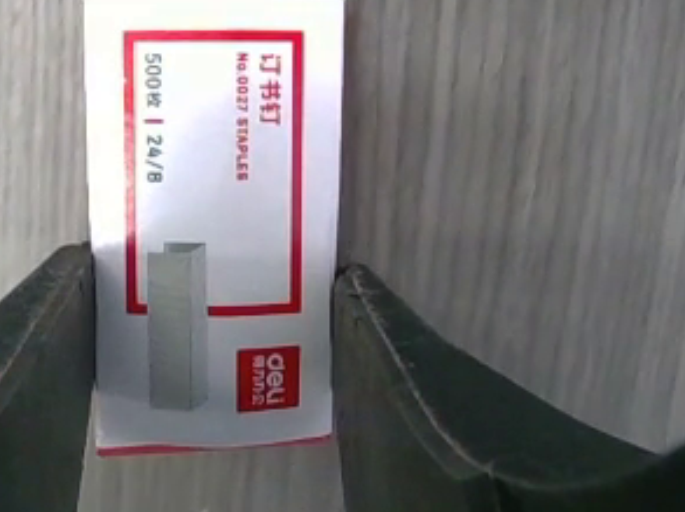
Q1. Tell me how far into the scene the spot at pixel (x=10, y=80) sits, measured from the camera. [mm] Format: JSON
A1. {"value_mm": 144}

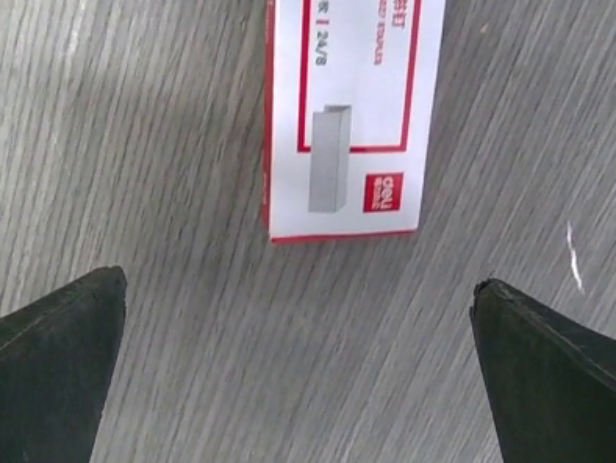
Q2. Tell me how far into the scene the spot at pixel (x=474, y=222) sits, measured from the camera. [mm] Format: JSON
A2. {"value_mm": 172}

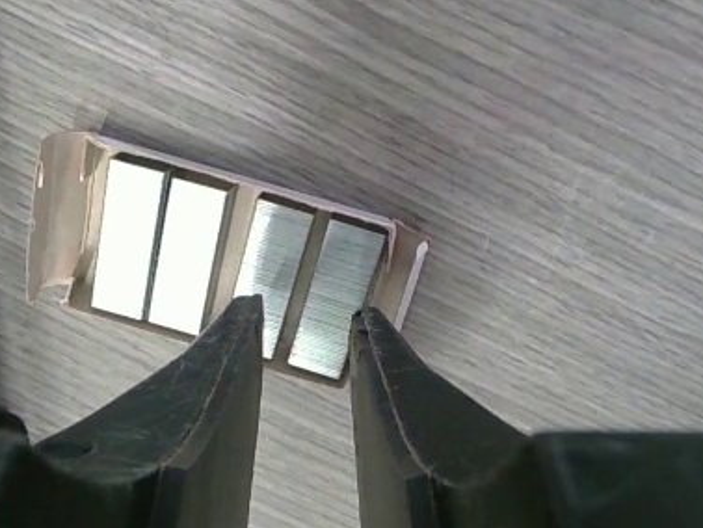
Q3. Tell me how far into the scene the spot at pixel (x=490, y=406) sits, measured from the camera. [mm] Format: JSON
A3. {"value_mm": 172}

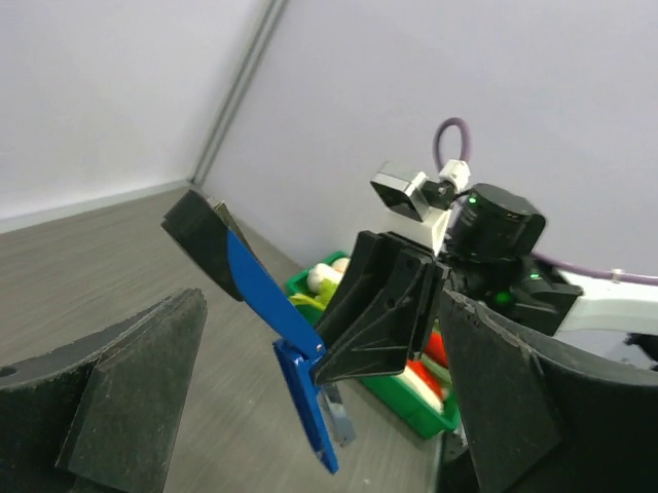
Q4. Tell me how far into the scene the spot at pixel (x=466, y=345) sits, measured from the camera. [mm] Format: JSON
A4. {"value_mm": 122}

